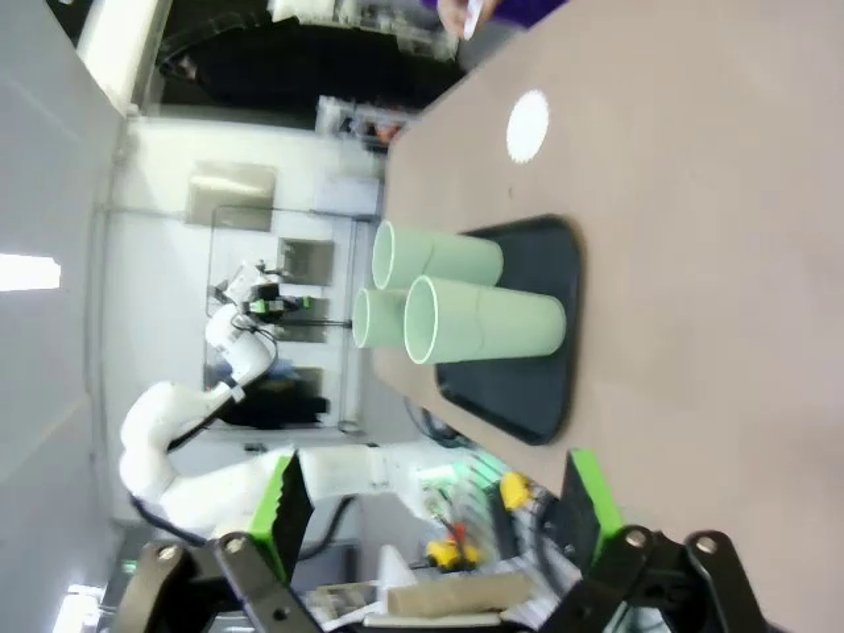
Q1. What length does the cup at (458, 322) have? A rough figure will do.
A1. 17 centimetres

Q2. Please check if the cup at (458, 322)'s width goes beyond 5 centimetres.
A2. yes

